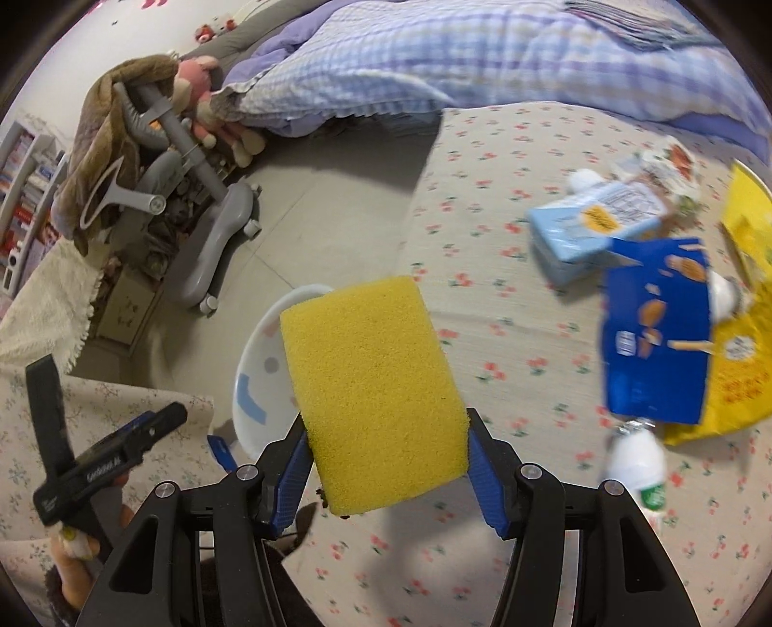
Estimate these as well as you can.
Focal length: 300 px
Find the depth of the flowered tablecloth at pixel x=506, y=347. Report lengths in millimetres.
185 mm

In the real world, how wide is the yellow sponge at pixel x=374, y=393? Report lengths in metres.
0.057 m

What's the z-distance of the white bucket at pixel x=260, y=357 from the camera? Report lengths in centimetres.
33.9 cm

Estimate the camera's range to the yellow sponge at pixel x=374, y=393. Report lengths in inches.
4.1 in

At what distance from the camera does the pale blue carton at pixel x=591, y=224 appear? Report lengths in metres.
0.152 m

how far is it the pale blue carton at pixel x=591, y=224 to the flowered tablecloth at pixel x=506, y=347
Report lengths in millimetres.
103 mm

